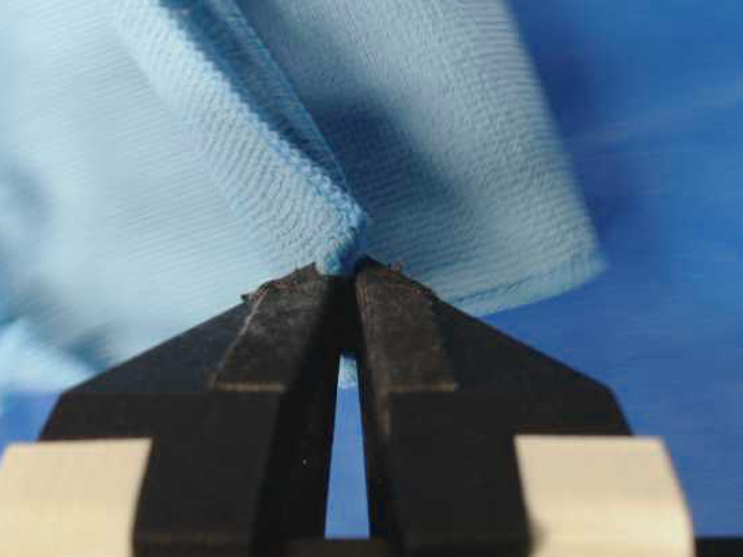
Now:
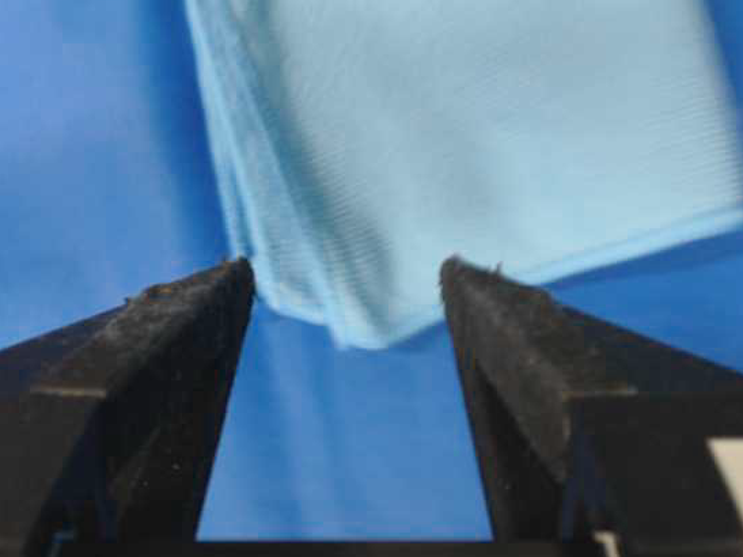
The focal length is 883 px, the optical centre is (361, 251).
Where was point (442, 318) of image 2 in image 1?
hidden
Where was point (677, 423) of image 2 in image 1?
on the gripper
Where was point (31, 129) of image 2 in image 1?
out of view
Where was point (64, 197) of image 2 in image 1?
out of view
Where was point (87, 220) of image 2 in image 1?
out of view
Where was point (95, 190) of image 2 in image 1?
out of view
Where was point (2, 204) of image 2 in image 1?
out of view
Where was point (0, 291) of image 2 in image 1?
out of view
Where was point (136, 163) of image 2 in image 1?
out of view
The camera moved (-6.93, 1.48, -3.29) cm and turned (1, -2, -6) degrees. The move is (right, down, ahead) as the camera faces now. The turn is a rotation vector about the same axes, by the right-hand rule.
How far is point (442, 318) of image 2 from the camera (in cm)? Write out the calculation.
Same point in image 1: hidden, so can't triangulate
Depth ≈ 26.6 cm
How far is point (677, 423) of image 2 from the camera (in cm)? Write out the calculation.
Same point in image 1: it moves with the camera, so can't triangulate
Depth ≈ 8.3 cm
